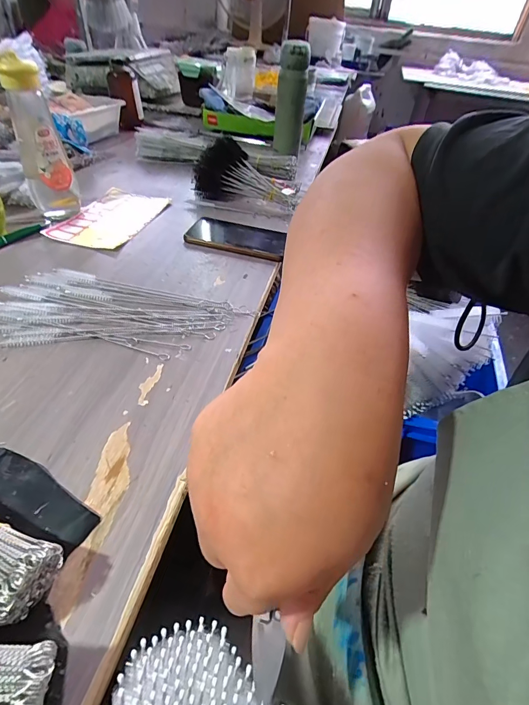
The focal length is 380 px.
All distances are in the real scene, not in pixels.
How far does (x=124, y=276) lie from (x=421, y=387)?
1.392 feet

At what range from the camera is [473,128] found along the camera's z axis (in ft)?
0.761

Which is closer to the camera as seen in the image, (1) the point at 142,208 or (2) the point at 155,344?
(2) the point at 155,344

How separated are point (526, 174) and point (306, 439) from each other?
0.187m

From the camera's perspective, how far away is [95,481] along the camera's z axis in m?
0.294

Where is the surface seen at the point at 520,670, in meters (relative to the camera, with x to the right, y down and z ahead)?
(0.085, 0.105, 0.124)

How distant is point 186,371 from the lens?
0.385 meters

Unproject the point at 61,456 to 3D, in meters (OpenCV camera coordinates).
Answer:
(-0.166, 0.085, 0.307)

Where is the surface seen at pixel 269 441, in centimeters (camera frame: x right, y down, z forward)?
(0.2, 3.3, 13.8)

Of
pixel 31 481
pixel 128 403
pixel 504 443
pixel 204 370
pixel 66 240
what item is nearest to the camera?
pixel 504 443

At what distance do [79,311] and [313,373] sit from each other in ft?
1.228

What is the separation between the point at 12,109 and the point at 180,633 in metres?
0.630

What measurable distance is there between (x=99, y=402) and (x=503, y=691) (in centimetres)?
33.0

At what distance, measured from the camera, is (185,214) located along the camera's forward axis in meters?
0.650

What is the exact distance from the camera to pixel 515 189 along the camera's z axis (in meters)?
0.201

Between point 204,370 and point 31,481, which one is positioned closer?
point 31,481

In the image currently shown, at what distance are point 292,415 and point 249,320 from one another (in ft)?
1.038

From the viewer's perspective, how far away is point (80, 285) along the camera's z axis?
465mm

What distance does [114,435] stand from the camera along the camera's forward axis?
1.064 ft

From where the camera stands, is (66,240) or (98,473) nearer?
(98,473)

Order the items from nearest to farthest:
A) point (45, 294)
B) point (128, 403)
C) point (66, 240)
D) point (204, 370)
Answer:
point (128, 403)
point (204, 370)
point (45, 294)
point (66, 240)

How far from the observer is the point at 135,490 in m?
0.291

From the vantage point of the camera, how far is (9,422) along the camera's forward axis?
326 mm
